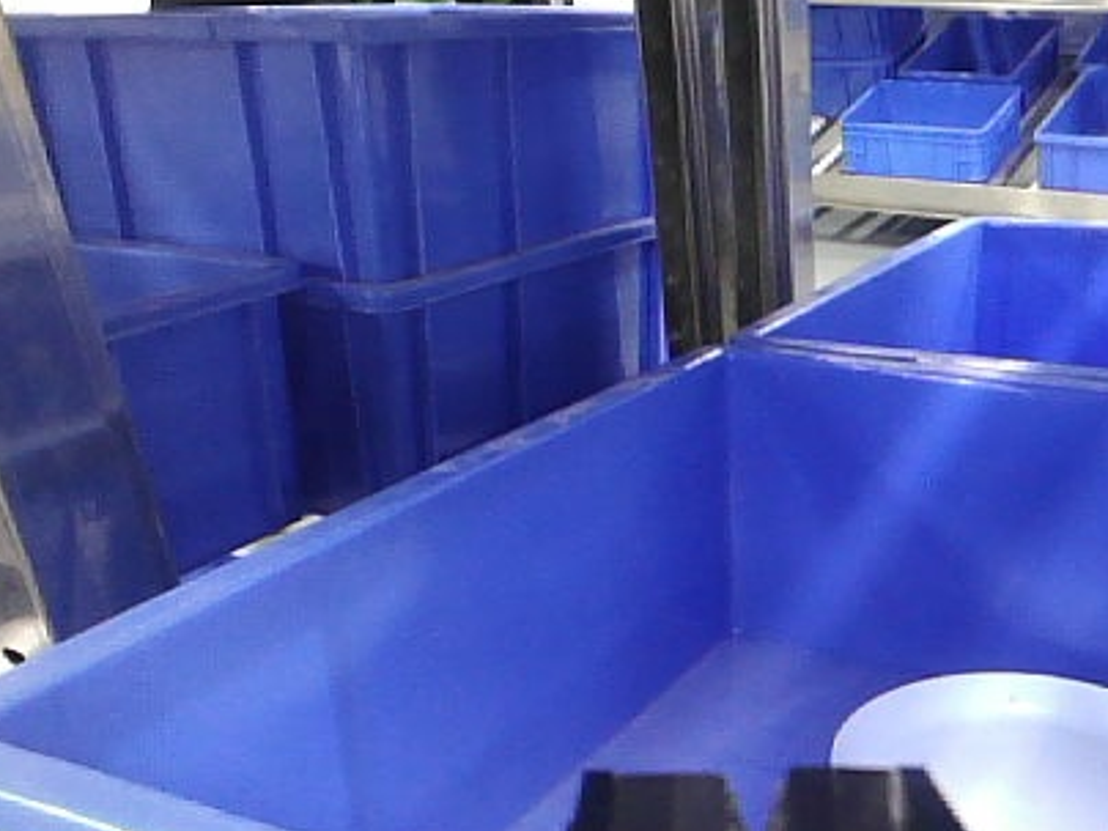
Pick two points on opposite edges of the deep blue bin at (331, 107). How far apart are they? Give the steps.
True size: about 15.3 cm
Opposite edges: (331, 6), (331, 275)
Size in pixels = 275 - 6 = 269 px
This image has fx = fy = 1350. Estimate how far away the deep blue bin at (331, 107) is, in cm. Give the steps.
Distance = focal length * true size / size in pixels = 1350 * 15.3 / 269 = 76.8 cm
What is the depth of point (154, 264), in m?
0.818
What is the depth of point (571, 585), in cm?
59.0
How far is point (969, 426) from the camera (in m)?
0.651
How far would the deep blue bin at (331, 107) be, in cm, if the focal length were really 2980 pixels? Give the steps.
Distance = focal length * true size / size in pixels = 2980 * 15.3 / 269 = 169.5 cm
